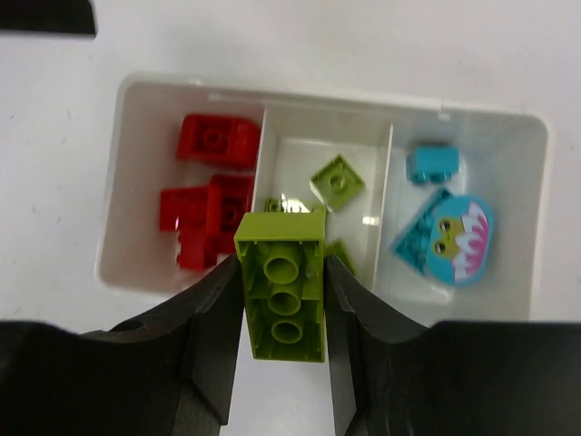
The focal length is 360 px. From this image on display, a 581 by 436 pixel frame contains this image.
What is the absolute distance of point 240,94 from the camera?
0.23m

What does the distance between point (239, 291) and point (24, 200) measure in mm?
308

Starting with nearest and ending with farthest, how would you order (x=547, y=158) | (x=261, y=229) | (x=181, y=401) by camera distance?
(x=181, y=401) → (x=261, y=229) → (x=547, y=158)

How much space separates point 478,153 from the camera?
268 mm

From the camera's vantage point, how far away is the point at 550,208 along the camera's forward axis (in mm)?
289

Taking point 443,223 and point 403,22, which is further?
point 403,22

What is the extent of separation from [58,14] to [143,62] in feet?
0.77

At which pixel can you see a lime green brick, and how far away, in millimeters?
(284, 300), 141 millimeters

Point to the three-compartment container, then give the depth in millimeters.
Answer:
(113, 199), 223 millimeters

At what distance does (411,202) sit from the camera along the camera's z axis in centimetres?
29.4

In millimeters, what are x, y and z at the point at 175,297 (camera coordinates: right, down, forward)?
(-33, 22, 95)

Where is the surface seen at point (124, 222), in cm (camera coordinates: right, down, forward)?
(-11.5, 0.5, 23.5)

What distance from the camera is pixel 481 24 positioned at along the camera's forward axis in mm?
300

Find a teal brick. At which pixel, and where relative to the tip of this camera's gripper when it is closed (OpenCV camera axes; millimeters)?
[433,163], offset (106, -58, 116)

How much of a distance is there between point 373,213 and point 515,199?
99 mm

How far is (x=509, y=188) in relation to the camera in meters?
0.23

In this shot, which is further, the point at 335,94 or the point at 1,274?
the point at 1,274

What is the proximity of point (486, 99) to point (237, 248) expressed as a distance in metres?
0.27

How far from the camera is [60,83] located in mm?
327

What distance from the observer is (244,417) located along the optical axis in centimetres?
30.0
